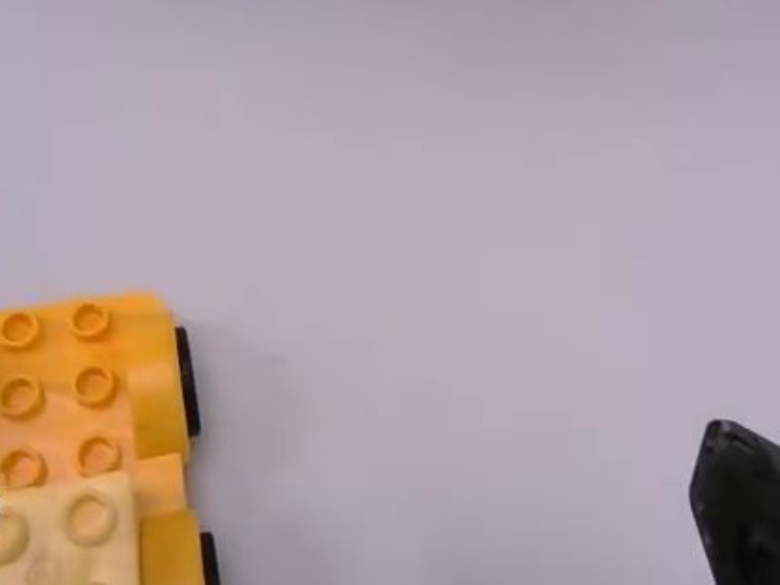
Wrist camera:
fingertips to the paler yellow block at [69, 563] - 7.0 centimeters
